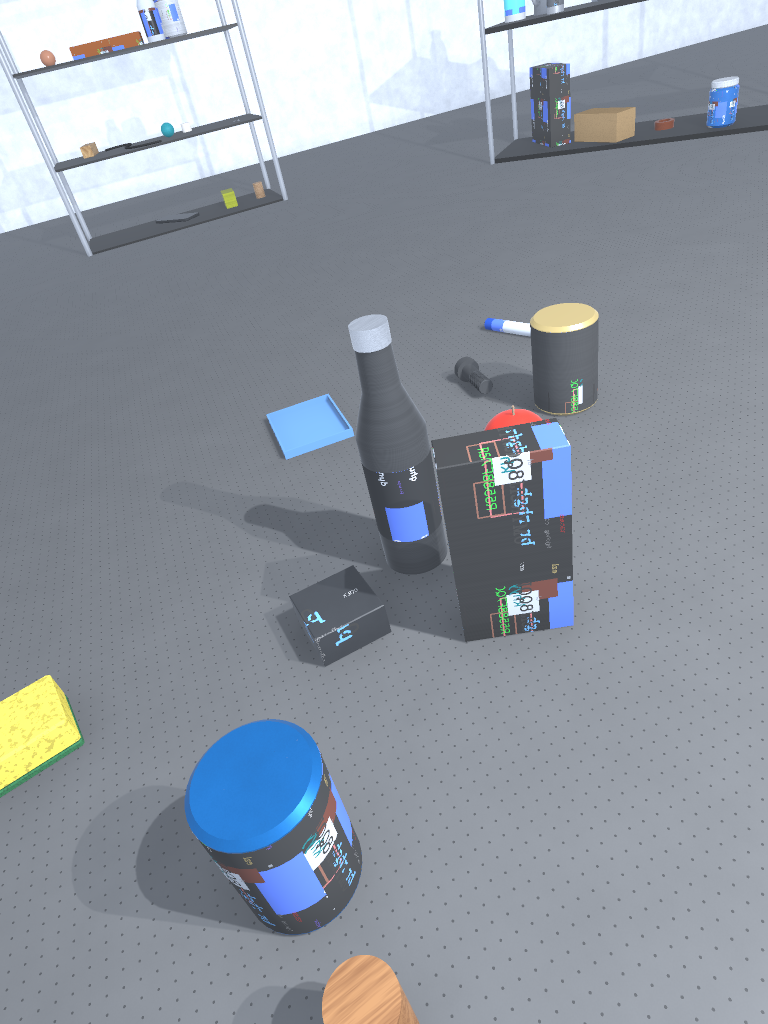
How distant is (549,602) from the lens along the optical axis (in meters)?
0.496

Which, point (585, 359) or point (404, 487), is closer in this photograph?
point (404, 487)

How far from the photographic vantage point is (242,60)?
269.4cm

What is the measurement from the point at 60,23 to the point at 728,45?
2934mm

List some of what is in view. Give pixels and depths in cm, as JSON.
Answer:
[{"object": "box", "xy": [509, 527], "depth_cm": 45.0}, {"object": "bottle", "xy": [395, 455], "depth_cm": 51.6}]

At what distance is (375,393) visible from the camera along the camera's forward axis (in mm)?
498

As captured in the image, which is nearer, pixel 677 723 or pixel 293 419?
pixel 677 723

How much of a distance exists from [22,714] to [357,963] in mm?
343

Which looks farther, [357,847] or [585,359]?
[585,359]

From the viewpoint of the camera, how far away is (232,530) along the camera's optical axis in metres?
0.704

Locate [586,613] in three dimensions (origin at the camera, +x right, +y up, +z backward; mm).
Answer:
(164, -82, -521)

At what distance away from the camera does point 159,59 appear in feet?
8.517

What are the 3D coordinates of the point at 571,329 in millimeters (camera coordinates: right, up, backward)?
(201, 196, -693)

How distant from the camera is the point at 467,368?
85.1 cm

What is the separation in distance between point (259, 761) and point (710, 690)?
311mm

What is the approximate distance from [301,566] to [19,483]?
1.636 ft

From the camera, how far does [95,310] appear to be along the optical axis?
1.500 meters

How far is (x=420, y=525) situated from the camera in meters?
0.562
